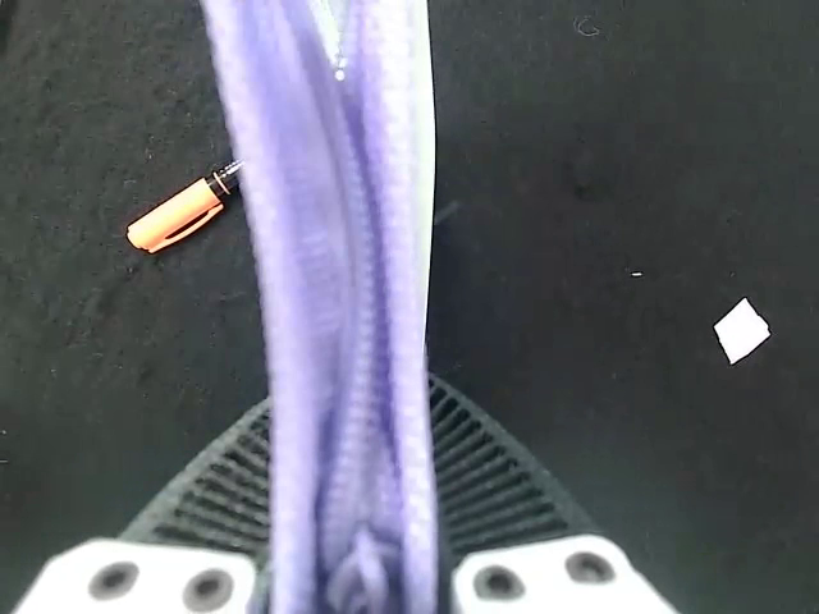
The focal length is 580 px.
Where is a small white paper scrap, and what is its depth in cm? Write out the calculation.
Pixel: (744, 330)
Edges: (721, 345), (760, 315)
Apparent span = √((760 − 721)² + (345 − 315)²) = 49 px
Actual span ≈ 2.3 cm
Distance = focal length × actual span / apparent span = 580 × 2.3 / 49 = 27.2 cm
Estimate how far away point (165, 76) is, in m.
0.245
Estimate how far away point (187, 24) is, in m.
0.245
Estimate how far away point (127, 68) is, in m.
0.244
